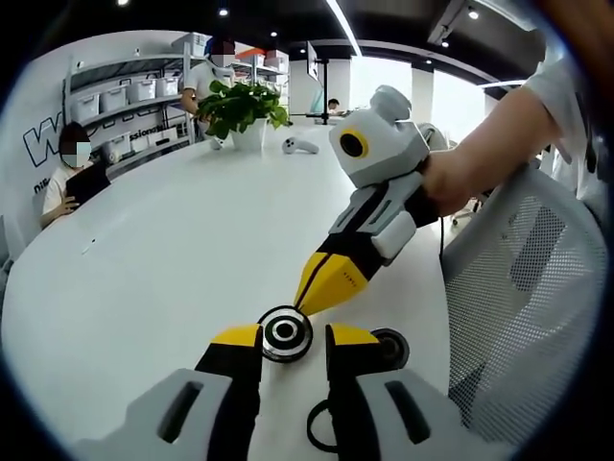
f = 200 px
What's the range from the camera to the surface at (303, 382) in m? Reply in plain English.
By my estimate, the surface at (303, 382) is 0.124 m from the camera.
What's the range from the camera to the small metal wheel at (286, 331) in m? Reply in plain English.
By my estimate, the small metal wheel at (286, 331) is 0.141 m from the camera.
What's the range from the camera to the surface at (307, 313) in m? Reply in plain English.
By my estimate, the surface at (307, 313) is 0.138 m from the camera.
What's the range from the camera to the bare metal wheel at (390, 346) in m? Reply in plain English.
By my estimate, the bare metal wheel at (390, 346) is 0.129 m from the camera.
What's the range from the camera to the surface at (268, 67) in m? Reply in plain English.
By my estimate, the surface at (268, 67) is 2.813 m from the camera.
What's the range from the camera to the surface at (325, 400) in m? Reply in plain English.
By my estimate, the surface at (325, 400) is 0.109 m from the camera.
